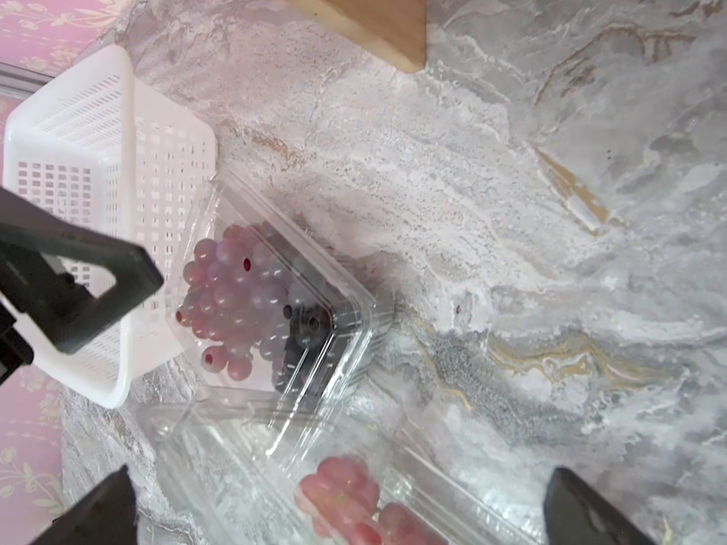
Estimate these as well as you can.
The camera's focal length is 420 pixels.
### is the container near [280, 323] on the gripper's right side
Nope.

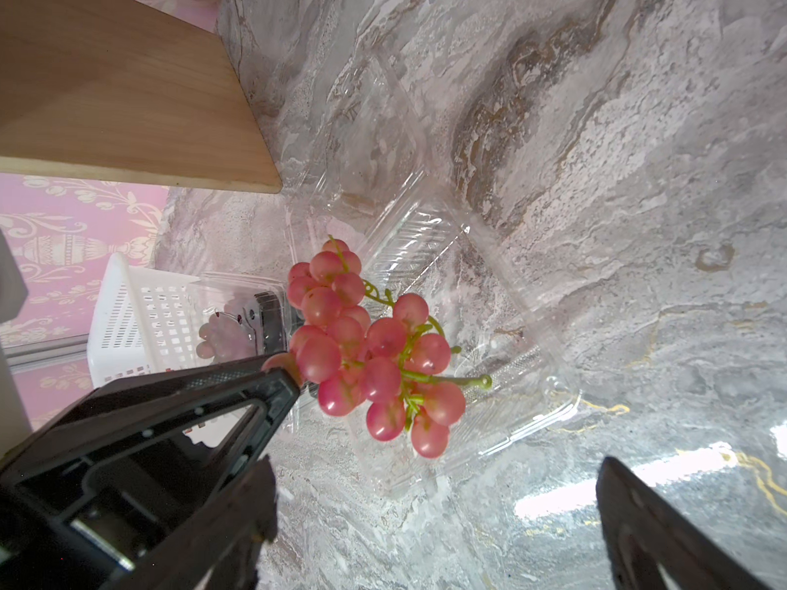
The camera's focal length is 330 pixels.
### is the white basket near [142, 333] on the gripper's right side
Nope.

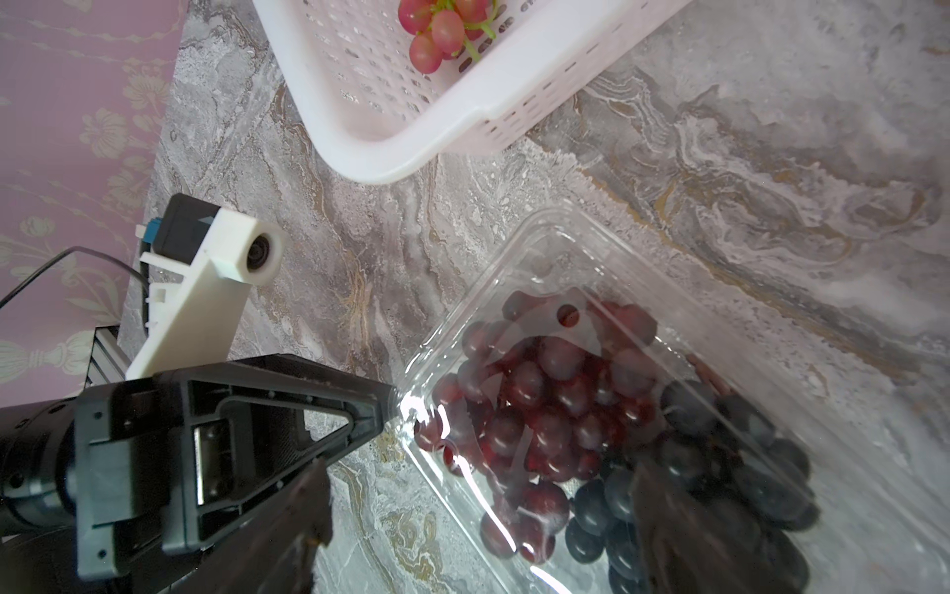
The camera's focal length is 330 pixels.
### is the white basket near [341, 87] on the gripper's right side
Nope.

